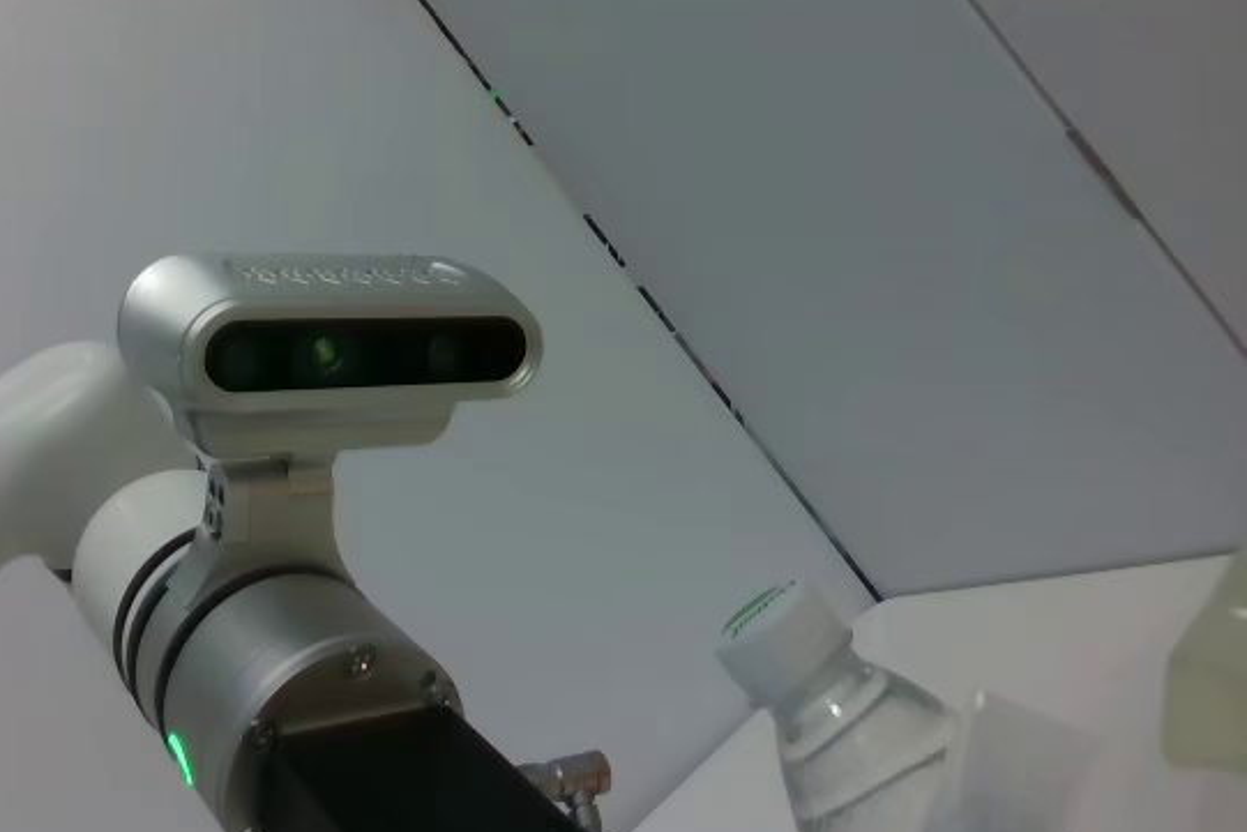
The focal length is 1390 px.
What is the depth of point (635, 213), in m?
0.913
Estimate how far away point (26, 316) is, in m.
0.851
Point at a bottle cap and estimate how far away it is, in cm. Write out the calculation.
Location: (782, 634)
Edges: (733, 677), (824, 602)
Apparent span = √((824 − 733)² + (677 − 602)²) = 118 px
Physical span ≈ 3.1 cm
Depth = focal length × physical span / apparent span = 1390 × 3.1 / 118 = 36.5 cm
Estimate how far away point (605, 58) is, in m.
0.834
